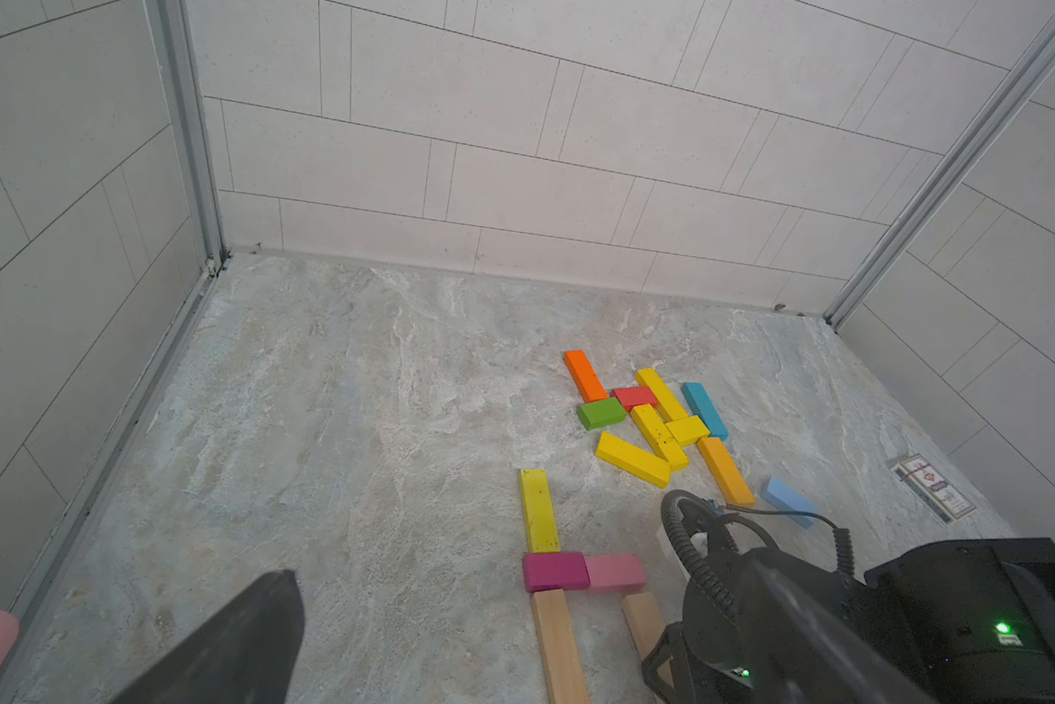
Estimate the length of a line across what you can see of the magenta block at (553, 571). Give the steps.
Real size ≈ 6.1 cm
Edges: (523, 573), (587, 569)
Apparent size = √((587 - 523)² + (573 - 569)²) = 64 px
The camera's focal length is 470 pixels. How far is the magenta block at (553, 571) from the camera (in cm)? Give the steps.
Depth = focal length × real size / apparent size = 470 × 6.1 / 64 = 44.8 cm
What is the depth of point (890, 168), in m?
0.791
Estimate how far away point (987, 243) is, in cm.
74.6
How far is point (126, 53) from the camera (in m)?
0.477
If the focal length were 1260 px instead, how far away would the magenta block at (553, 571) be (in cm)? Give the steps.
Depth = focal length × real size / apparent size = 1260 × 6.1 / 64 = 120.1 cm
